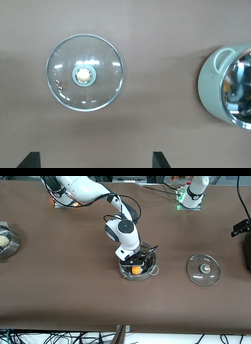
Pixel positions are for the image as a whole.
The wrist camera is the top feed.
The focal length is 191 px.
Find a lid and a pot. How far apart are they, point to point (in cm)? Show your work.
Lid: pixel (84, 79), depth ≈ 53.9 cm
Pot: pixel (215, 91), depth ≈ 51.4 cm
Offset in the image plane ≈ 36.2 cm
Depth offset = 53.9 - 51.4 = 2.5 cm
Distance = sqrt(offset in the image plane^2 + depth offset^2) = sqrt(36.2^2 + 2.5^2) = 36.3 cm
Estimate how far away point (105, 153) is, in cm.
63.6
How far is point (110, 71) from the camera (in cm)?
59.9
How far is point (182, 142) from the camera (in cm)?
64.5
